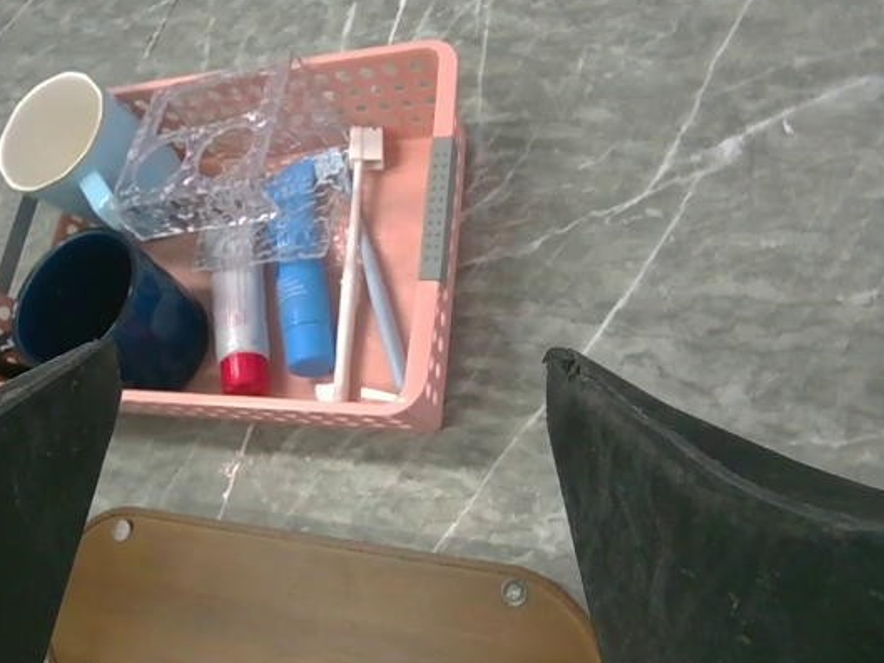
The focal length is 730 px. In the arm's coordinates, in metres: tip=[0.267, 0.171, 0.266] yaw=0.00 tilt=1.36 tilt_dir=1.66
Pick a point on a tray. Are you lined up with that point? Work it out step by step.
Tray: at (391, 84)
Where the gripper would land if lowered vertically: (538, 522)
Offset right in the image ≈ -0.048 m
Offset up in the image ≈ 0.243 m
Image right, in the arm's axes = (cos(yaw), sin(yaw)) = (cos(0.00), sin(0.00)) = (1.000, 0.000)
Image up, in the arm's axes = (-sin(yaw), cos(yaw)) = (0.000, 1.000)
Move = offset right × image right + offset up × image up = -0.048 × (1.000, 0.000) + 0.243 × (0.000, 1.000) = (-0.048, 0.243) m
New position = tip + move = (0.267, 0.171) + (-0.048, 0.243) = (0.219, 0.414) m
Length of the move = √((-0.048)² + 0.243²) = 0.248 m
Lined up (within 0.02 m)? 0.248 ≥ 0.02, so no
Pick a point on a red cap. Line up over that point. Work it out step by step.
Red cap: at (244, 364)
Where the gripper would land if lowered vertically: (538, 522)
Offset right in the image ≈ -0.154 m
Offset up in the image ≈ 0.091 m
Image right, in the arm's axes = (cos(yaw), sin(yaw)) = (cos(0.00), sin(0.00)) = (1.000, 0.000)
Image up, in the arm's axes = (-sin(yaw), cos(yaw)) = (0.000, 1.000)
Move = offset right × image right + offset up × image up = -0.154 × (1.000, 0.000) + 0.091 × (0.000, 1.000) = (-0.154, 0.091) m
New position = tip + move = (0.267, 0.171) + (-0.154, 0.091) = (0.113, 0.262) m
Length of the move = √((-0.154)² + 0.091²) = 0.179 m
Lined up already (within 0.02 m)? 0.179 ≥ 0.02, so no
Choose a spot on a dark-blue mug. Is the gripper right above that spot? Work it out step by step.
Dark-blue mug: at (97, 289)
Where the gripper would land if lowered vertically: (538, 522)
Offset right in the image ≈ -0.254 m
Offset up in the image ≈ 0.147 m
Image right, in the arm's axes = (cos(yaw), sin(yaw)) = (cos(0.00), sin(0.00)) = (1.000, 0.000)
Image up, in the arm's axes = (-sin(yaw), cos(yaw)) = (0.000, 1.000)
Move = offset right × image right + offset up × image up = -0.254 × (1.000, 0.000) + 0.147 × (0.000, 1.000) = (-0.254, 0.147) m
New position = tip + move = (0.267, 0.171) + (-0.254, 0.147) = (0.013, 0.318) m
Length of the move = √((-0.254)² + 0.147²) = 0.293 m
Lined up (within 0.02 m)? 0.293 ≥ 0.02, so no
